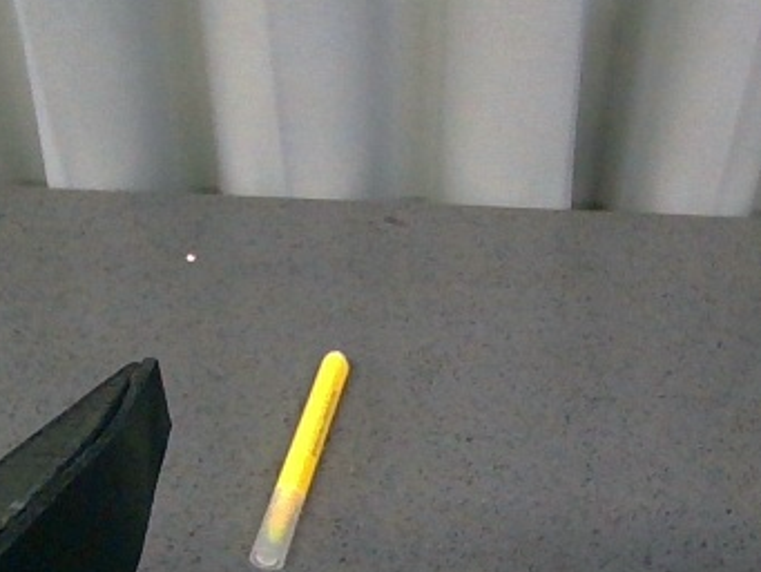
The approach depth from the fingertips to the yellow marker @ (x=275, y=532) is about 7.8 inches.
Taken left-right from the claw, the yellow marker is located 3.2 inches left.
